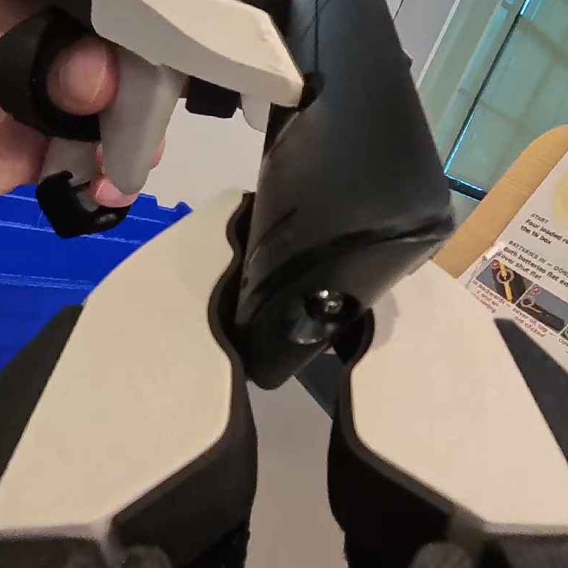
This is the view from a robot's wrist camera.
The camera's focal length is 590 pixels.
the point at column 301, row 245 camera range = 7.9 centimeters
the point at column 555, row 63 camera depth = 465.5 centimeters
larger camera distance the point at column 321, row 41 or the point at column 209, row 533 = The point at column 321, row 41
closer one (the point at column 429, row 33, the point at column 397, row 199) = The point at column 397, row 199
